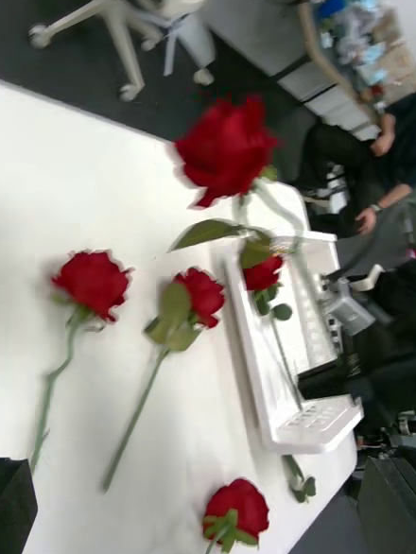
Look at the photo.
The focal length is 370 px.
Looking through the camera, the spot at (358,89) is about 2.04 m away.
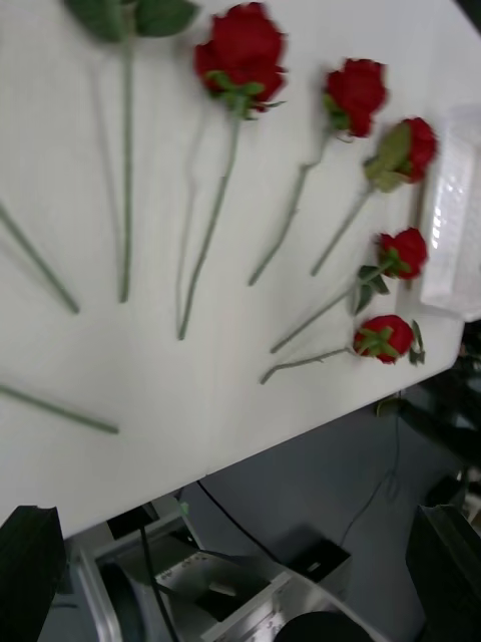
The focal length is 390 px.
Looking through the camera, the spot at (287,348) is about 0.55 m away.
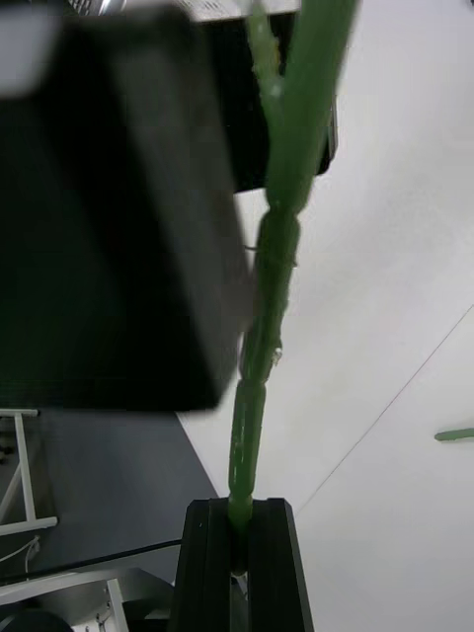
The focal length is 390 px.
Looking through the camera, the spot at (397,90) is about 0.38 m away.
